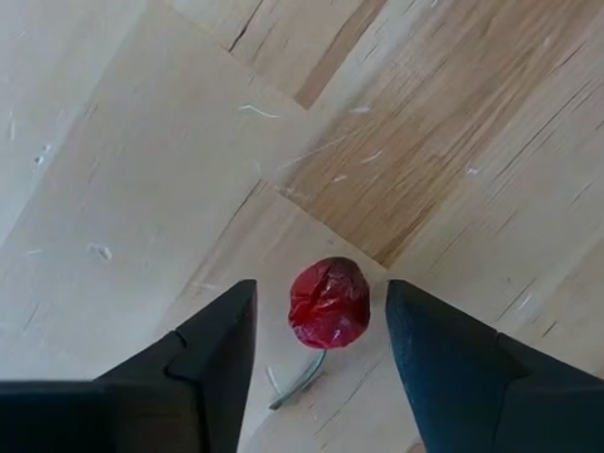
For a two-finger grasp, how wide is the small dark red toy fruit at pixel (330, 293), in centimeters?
Approximately 2.1 centimeters.
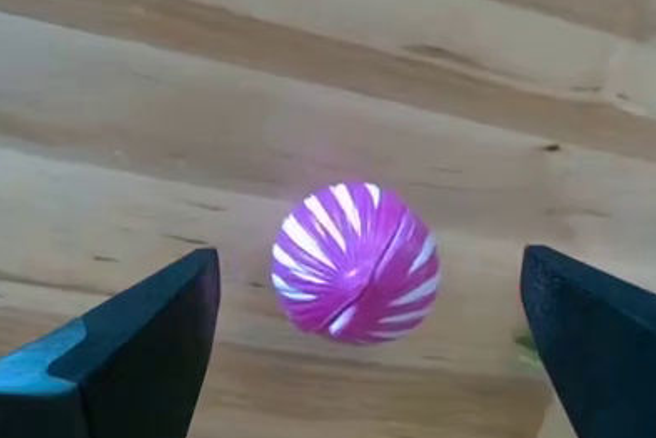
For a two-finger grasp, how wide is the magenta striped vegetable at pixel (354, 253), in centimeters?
Approximately 5.0 centimeters.
